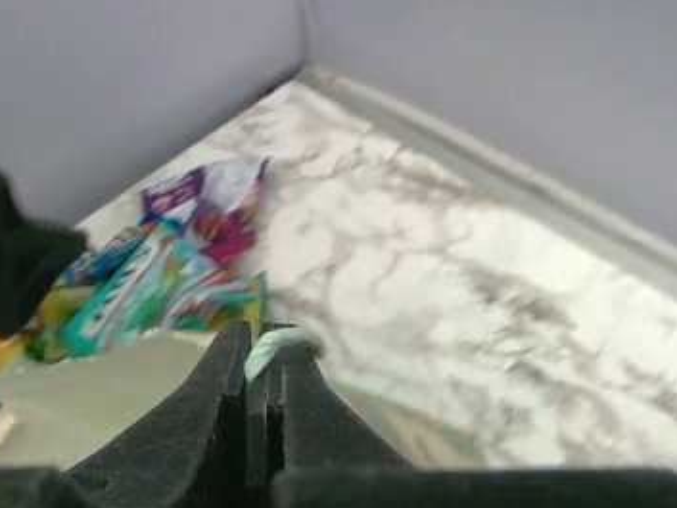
- camera depth of pixel x=62, y=58 (inches): 27
- pixel x=557, y=415 distance to camera (inches): 21
- viewer distance to pixel x=614, y=303 (inches): 23
- extra camera distance pixel x=263, y=8 compared to pixel x=453, y=23 (inches): 6
- closest between pixel x=528, y=301 and pixel x=127, y=58: pixel x=528, y=301
